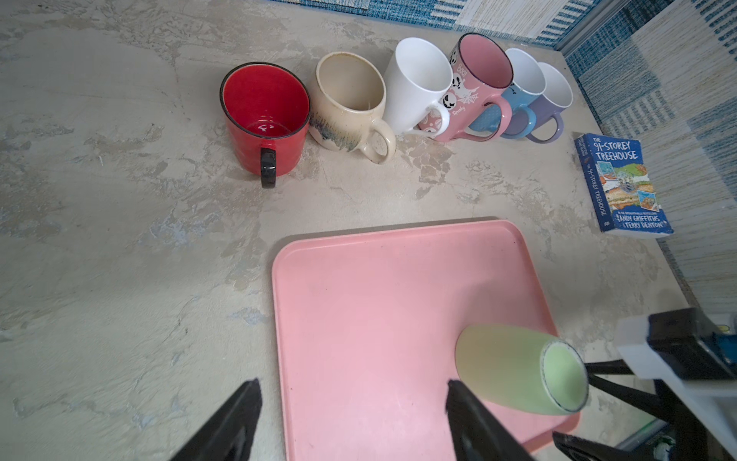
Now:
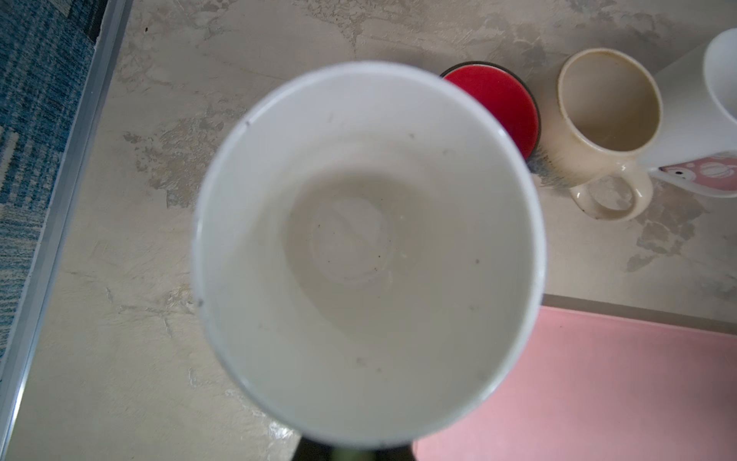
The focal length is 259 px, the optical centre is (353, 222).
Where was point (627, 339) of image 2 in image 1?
[425, 242]
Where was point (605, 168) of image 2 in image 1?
[363, 124]
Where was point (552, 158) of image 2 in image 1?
[330, 124]
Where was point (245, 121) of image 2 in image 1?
moved
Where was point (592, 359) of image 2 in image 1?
[407, 262]
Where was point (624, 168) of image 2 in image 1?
[374, 122]
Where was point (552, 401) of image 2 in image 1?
[387, 300]
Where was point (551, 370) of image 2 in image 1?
[381, 279]
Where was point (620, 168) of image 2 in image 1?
[372, 123]
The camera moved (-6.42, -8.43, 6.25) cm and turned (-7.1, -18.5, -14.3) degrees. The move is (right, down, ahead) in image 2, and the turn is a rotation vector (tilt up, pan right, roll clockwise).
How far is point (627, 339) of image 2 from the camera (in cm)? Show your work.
Same point in image 1: (425, 242)
Lens distortion: small, but non-square pixels can throw off triangulation
Depth by eye ≈ 25.3 cm
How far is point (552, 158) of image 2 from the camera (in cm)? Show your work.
Same point in image 1: (330, 124)
Lens distortion: small
With the camera's turn undone = (330, 124) rotated by (7.1, 18.5, 14.3) degrees = (448, 88)
Parallax in x = 448 − 552 = -104 px
Pixels from centre = 448 − 353 = 95 px
Depth = (focal length × move right − pixels from centre × move ahead) / parallax = (259 × (-6.42) − 95 × 6.25) / (-104) = (-1662.78 − 593.75) / (-104) = -2256.53 / (-104) = 21.7 cm
